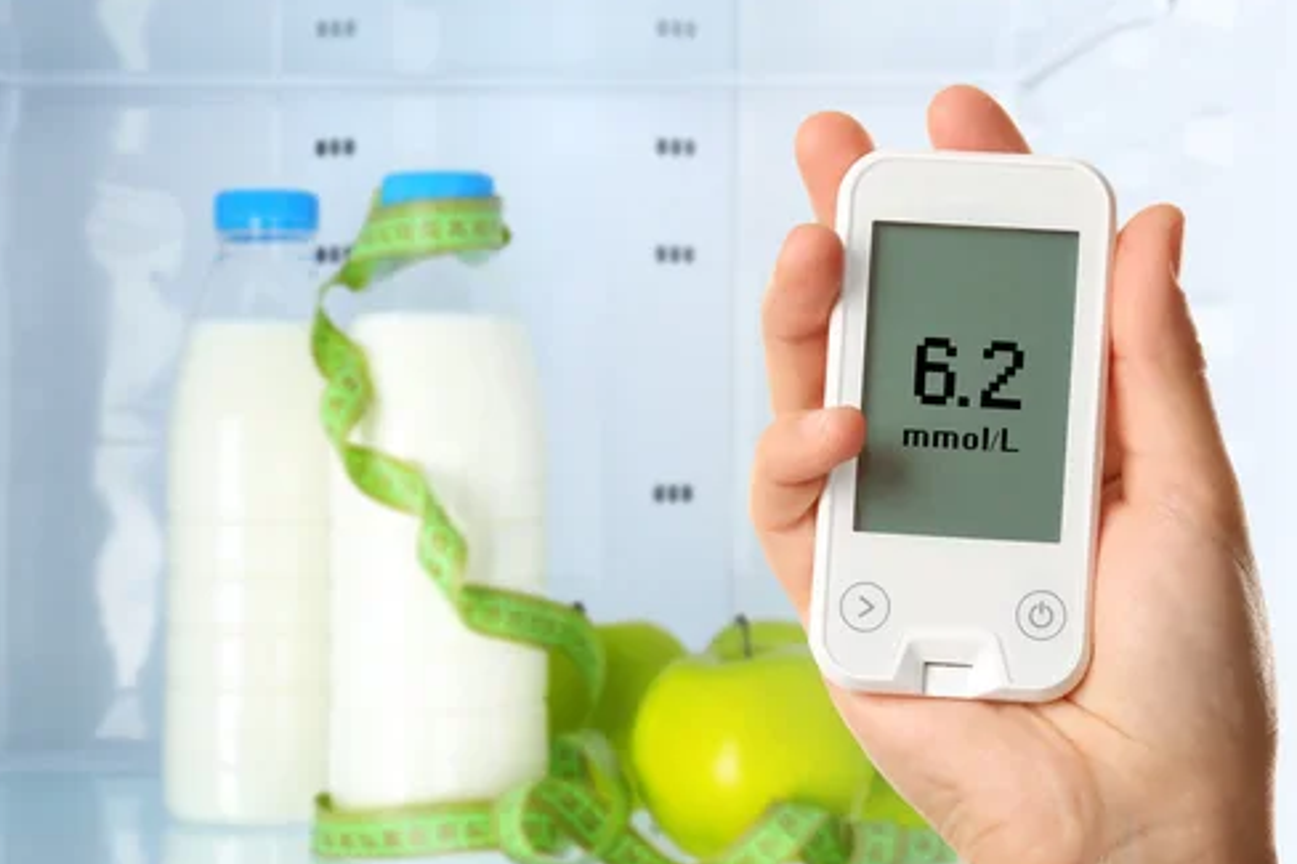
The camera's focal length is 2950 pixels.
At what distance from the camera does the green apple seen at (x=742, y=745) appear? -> 108.0 cm.
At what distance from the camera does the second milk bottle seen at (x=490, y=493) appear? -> 111.7 cm.
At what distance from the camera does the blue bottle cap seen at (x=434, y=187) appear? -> 111.1 cm.
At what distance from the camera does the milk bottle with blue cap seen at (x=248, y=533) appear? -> 116.4 cm.
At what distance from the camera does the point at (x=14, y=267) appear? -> 130.8 cm.
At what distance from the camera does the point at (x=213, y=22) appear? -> 129.4 cm.
